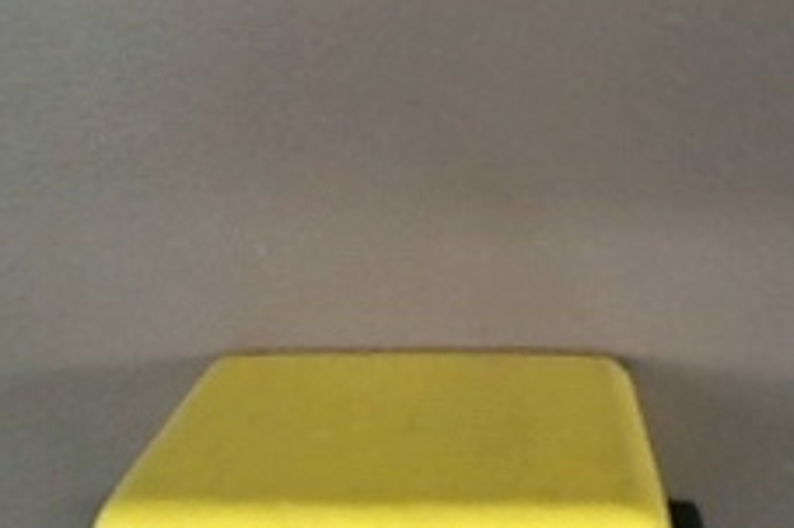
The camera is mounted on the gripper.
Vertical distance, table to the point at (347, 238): 0.0 centimetres
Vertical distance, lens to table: 14.8 centimetres
